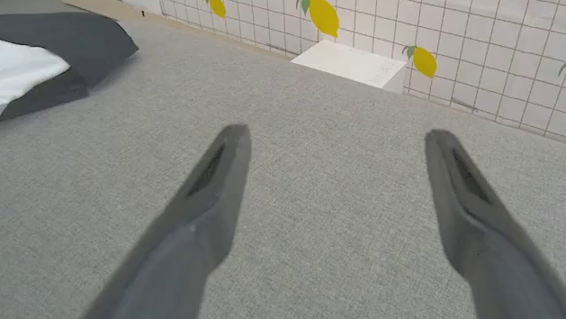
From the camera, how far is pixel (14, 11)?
1586 mm
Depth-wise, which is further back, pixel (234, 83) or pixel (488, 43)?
pixel (488, 43)
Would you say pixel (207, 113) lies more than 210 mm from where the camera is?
yes
